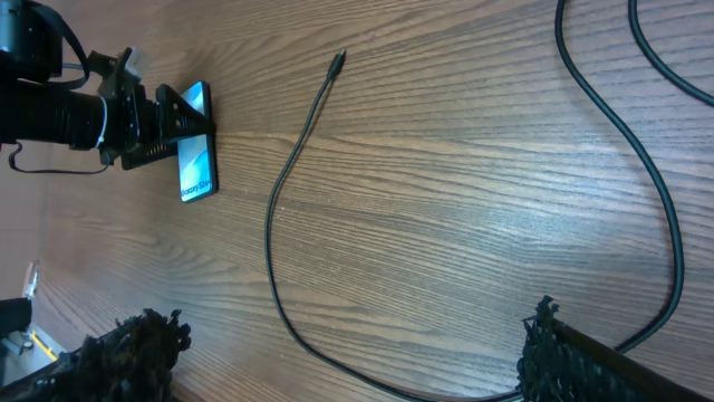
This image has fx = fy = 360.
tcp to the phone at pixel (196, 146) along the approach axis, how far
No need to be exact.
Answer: Around 15 inches forward.
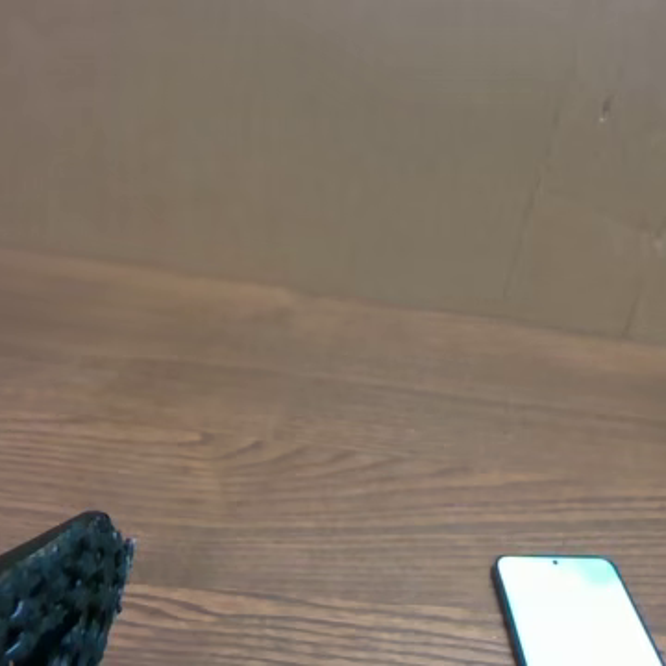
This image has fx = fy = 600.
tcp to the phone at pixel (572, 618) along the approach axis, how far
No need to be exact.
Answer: Around 6 inches forward.
